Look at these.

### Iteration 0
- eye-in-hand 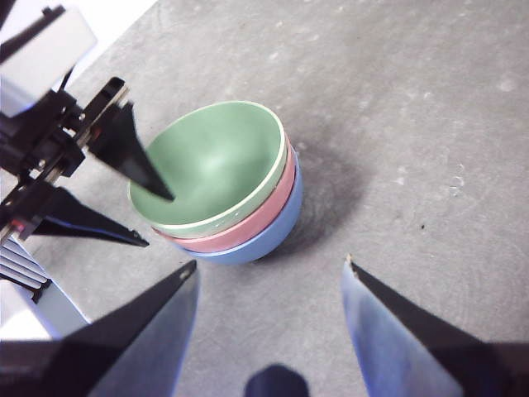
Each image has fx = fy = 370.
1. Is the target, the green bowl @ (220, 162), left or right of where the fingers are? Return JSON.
{"value": "left"}

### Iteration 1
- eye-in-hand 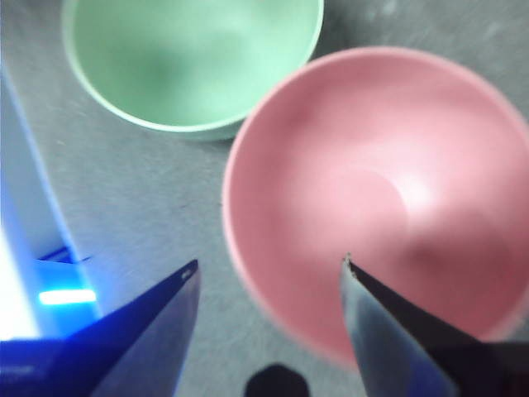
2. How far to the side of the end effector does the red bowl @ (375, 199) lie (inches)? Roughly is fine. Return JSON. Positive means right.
{"right_in": 3}
